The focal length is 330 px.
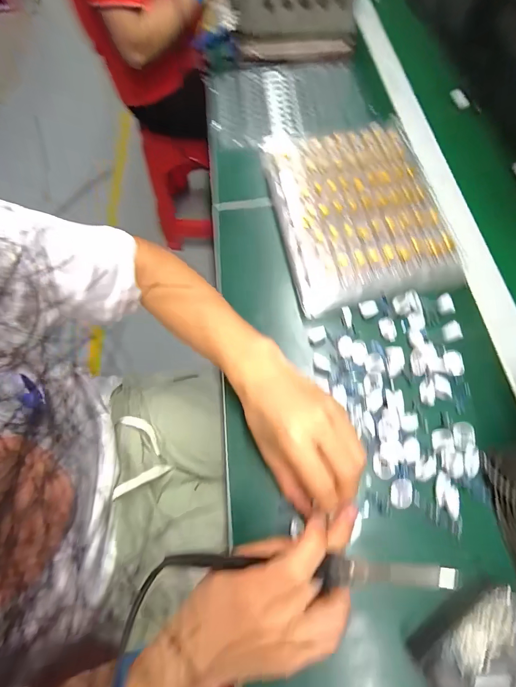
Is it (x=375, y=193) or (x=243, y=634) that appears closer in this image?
(x=243, y=634)

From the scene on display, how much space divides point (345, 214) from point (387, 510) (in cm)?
32.1

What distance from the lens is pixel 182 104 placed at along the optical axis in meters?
0.839

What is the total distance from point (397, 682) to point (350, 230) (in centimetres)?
51.2

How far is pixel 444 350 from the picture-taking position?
13.11 inches

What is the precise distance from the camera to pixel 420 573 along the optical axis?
0.198m

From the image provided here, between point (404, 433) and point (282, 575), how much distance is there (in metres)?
0.166

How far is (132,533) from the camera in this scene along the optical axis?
1.417 feet

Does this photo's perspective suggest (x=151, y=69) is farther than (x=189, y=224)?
No

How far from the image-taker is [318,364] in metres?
0.341

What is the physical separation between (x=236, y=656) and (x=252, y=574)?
60 mm

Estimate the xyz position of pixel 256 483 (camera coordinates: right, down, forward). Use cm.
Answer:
(0.0, 13.3, 31.8)

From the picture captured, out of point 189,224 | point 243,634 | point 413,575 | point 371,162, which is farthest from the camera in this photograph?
point 189,224

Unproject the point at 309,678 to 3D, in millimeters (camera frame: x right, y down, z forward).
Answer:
(61, 390, 389)

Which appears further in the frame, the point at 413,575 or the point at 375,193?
the point at 375,193

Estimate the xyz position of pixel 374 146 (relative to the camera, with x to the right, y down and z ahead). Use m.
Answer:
(0.159, -0.268, 0.437)

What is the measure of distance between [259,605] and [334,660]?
27.8 cm

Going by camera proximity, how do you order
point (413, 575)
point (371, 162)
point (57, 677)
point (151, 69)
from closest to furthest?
1. point (413, 575)
2. point (57, 677)
3. point (371, 162)
4. point (151, 69)

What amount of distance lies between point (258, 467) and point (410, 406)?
6.43 inches

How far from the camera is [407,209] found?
392mm

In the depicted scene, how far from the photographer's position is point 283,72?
1.915ft

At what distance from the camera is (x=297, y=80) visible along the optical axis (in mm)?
583

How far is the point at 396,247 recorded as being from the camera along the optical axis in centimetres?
36.9
